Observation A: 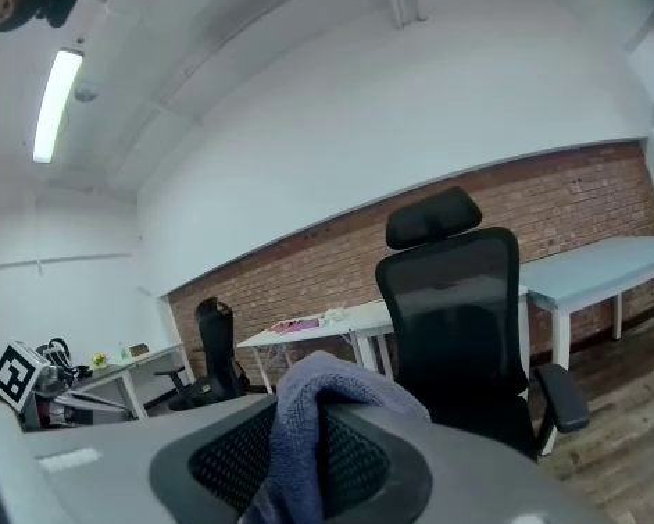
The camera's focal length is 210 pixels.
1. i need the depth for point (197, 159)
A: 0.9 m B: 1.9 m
B
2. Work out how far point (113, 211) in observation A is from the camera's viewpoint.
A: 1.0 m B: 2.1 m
B
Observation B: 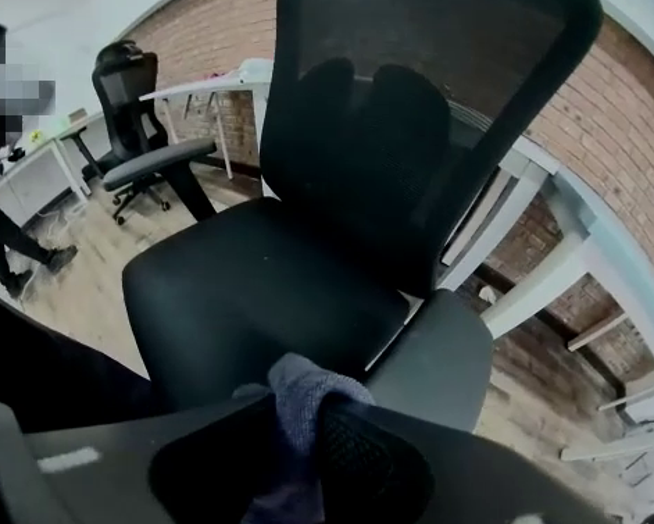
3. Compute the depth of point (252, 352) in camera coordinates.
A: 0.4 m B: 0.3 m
B
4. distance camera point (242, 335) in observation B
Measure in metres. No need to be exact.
0.3 m
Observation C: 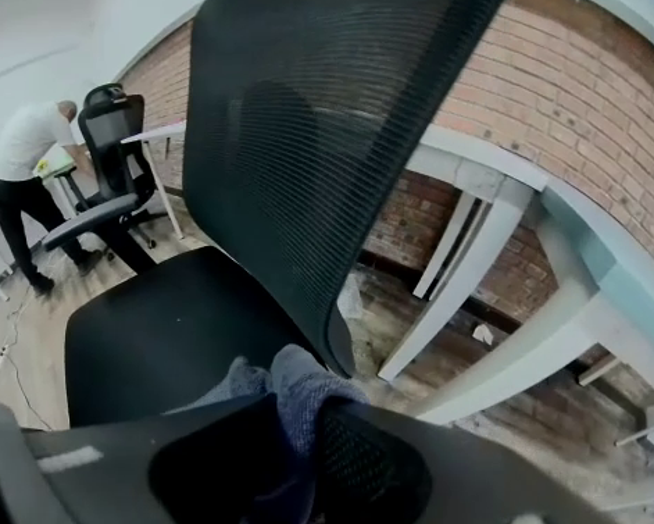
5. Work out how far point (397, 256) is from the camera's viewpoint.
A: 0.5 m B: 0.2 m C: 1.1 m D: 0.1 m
C
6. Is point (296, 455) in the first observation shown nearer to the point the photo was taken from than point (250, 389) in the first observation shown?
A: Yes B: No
A
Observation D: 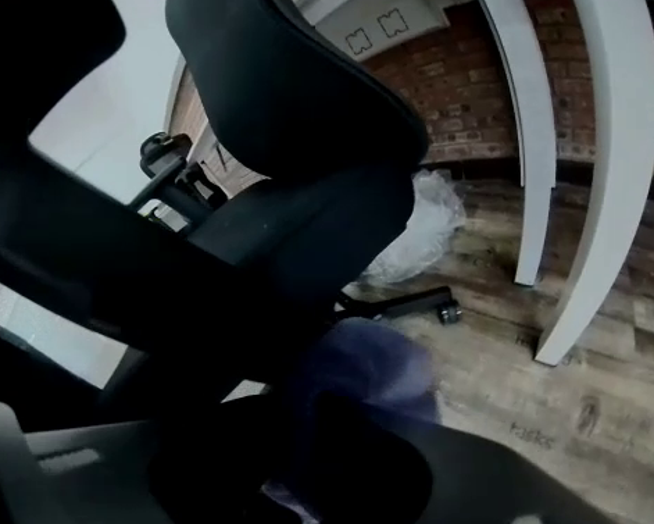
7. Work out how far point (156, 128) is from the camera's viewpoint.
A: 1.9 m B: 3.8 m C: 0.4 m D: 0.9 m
A
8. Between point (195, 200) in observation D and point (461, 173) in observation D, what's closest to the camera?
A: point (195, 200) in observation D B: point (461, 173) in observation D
A
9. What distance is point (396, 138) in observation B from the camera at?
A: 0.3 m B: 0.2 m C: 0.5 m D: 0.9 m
A
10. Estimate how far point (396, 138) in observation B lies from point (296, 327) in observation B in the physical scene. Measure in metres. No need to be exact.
0.3 m
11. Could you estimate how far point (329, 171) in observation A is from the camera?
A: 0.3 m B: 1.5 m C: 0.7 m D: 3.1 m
B
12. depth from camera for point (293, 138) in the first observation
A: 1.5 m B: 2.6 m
A
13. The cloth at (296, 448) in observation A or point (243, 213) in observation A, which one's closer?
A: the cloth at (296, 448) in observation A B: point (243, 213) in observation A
A
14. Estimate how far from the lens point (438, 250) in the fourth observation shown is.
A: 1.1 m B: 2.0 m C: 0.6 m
C
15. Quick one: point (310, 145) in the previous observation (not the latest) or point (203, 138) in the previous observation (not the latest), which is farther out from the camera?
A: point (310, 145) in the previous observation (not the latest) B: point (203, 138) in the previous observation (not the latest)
B
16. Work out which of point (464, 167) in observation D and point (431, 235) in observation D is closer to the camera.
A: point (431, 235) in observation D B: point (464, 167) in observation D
A
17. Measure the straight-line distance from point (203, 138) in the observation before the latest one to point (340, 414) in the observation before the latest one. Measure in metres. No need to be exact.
0.3 m
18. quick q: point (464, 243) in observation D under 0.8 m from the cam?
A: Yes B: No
A
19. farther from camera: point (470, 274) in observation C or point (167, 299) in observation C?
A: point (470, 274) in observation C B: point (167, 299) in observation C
A
